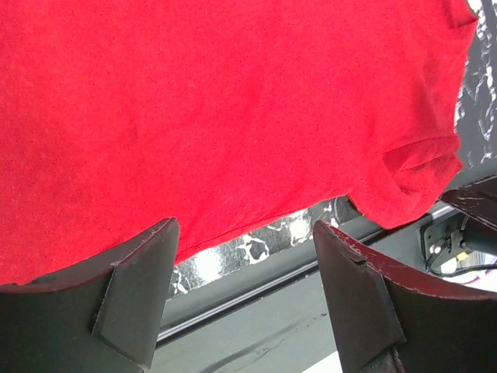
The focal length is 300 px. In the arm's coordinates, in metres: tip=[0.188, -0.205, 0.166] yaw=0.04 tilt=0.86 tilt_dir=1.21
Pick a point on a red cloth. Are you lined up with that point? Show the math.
Red cloth: at (223, 116)
Going straight down, the gripper lands at: (180, 194)
Offset right in the picture ~ 0.041 m
Offset up in the picture ~ 0.075 m
Picture right, in the arm's axes = (cos(yaw), sin(yaw)) = (cos(0.04), sin(0.04)) = (0.999, 0.040)
Picture up, in the arm's axes = (-sin(yaw), cos(yaw)) = (-0.040, 0.999)
Move = offset right * picture right + offset up * picture up = 0.041 * (0.999, 0.040) + 0.075 * (-0.040, 0.999) = (0.038, 0.077) m
Target = tip + move = (0.188, -0.205) + (0.038, 0.077) = (0.226, -0.128) m
Distance to move = sqrt(0.038**2 + 0.077**2) = 0.086 m
Lined up (within 0.02 m)? 0.086 >= 0.02, so no
